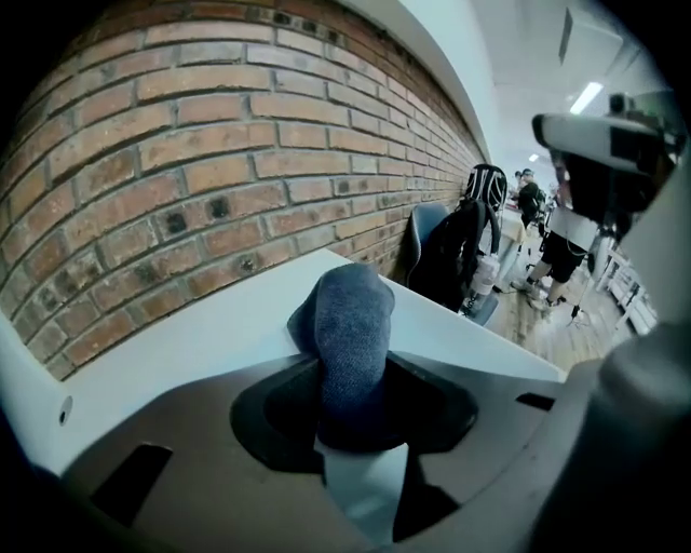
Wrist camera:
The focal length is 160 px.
Checking the spot at column 219, row 169 against the spot at column 446, row 186, the farther from the camera turns out to be the spot at column 446, row 186.
In camera coordinates, the spot at column 224, row 189 has a depth of 21.9 centimetres.
Between the spot at column 479, row 281 and the spot at column 249, row 335, the lens is nearest to the spot at column 249, row 335.
Between the spot at column 333, row 262 and the spot at column 214, row 264, the one closer to the camera is the spot at column 214, row 264.
The direct distance between the spot at column 249, row 335 and the spot at column 224, row 189 works out to 24.2 centimetres.
